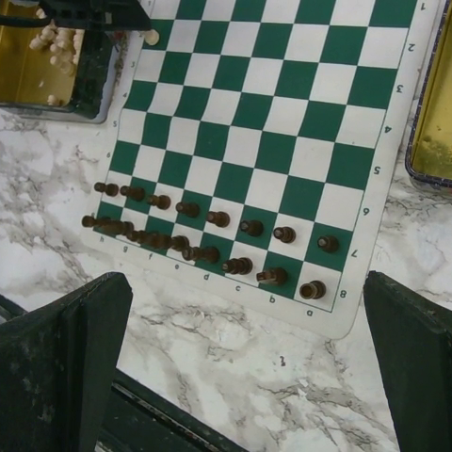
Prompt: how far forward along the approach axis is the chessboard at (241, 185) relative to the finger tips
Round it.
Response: 0.21 meters

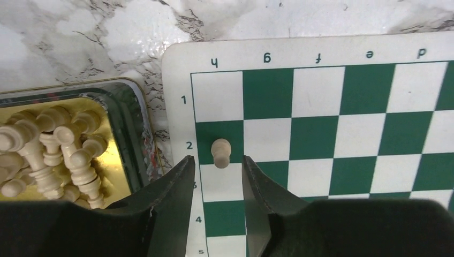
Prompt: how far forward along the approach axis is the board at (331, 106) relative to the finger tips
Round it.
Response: 0.05 meters

